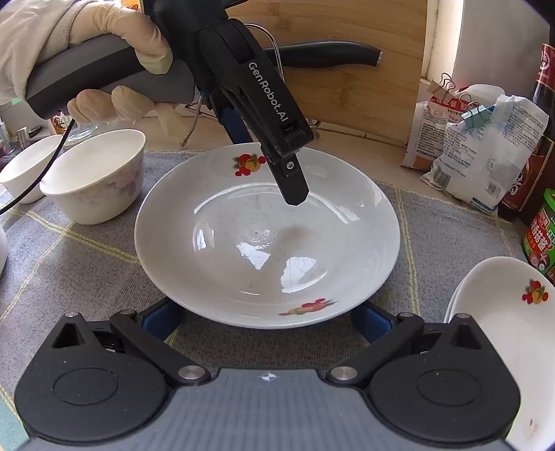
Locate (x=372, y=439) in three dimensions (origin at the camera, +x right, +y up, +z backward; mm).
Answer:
(19, -37, -34)

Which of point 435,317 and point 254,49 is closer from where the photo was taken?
point 254,49

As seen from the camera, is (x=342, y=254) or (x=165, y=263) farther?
(x=342, y=254)

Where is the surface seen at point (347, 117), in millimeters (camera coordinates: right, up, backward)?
(79, 119, -228)

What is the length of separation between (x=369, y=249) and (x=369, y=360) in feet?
0.343

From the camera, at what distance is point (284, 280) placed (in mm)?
163

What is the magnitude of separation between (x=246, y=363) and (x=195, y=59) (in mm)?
176

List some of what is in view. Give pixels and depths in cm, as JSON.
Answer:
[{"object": "grey mat", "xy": [86, 264], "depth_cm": 16.6}]

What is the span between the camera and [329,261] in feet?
0.561

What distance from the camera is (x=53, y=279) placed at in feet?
0.501

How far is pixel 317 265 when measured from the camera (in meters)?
0.170

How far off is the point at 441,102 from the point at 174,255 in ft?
1.121

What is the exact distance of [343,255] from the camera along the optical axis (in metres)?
0.171

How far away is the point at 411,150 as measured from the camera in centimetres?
26.7

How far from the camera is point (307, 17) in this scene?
19.5 centimetres

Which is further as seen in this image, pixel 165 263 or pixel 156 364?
pixel 165 263

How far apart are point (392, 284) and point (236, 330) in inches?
4.31

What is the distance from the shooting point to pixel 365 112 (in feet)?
0.724
